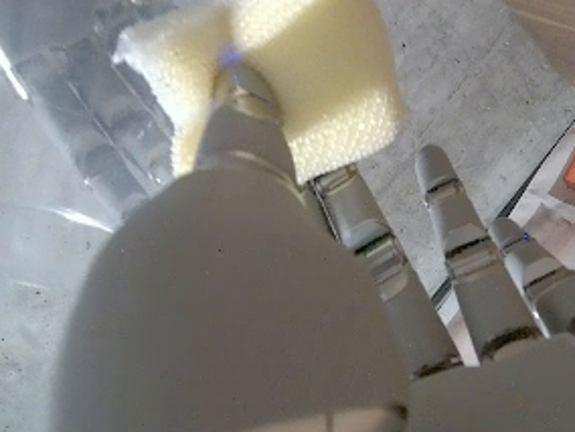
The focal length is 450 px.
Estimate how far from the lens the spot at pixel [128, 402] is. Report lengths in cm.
4.5 cm

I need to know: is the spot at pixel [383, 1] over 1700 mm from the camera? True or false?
False

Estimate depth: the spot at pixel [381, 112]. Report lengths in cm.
12.5 cm

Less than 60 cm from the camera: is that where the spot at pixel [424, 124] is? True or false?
False

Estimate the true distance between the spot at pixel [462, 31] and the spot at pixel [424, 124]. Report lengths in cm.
15.1 cm

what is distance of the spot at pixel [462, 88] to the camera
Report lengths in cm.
75.9 cm

